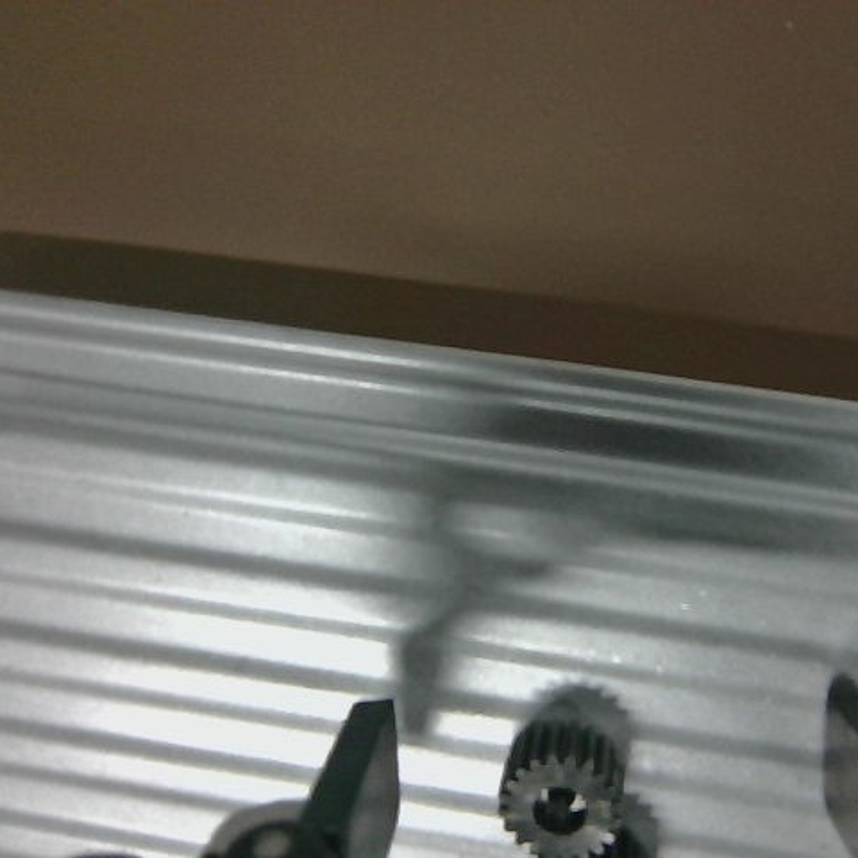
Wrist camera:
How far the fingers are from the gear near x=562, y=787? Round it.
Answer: 2 centimetres
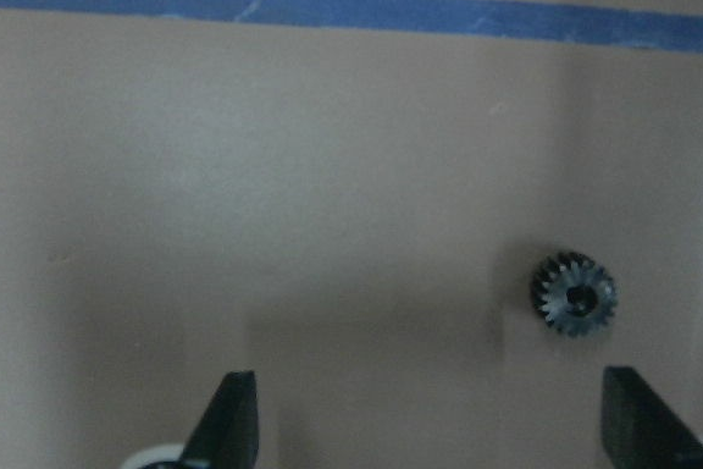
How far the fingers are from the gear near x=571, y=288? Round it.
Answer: 5 centimetres
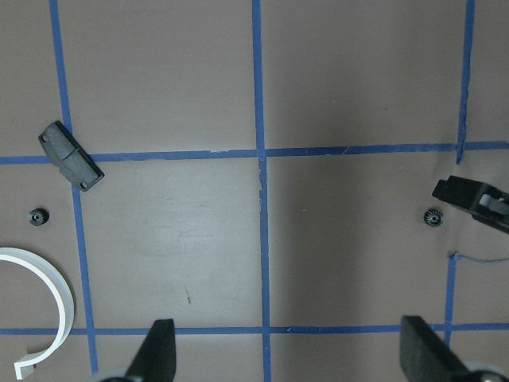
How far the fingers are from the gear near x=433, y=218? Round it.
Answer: 37 centimetres
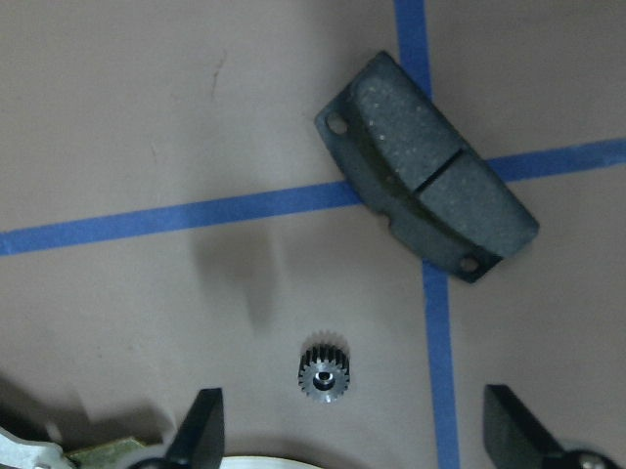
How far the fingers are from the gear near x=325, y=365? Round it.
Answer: 3 centimetres
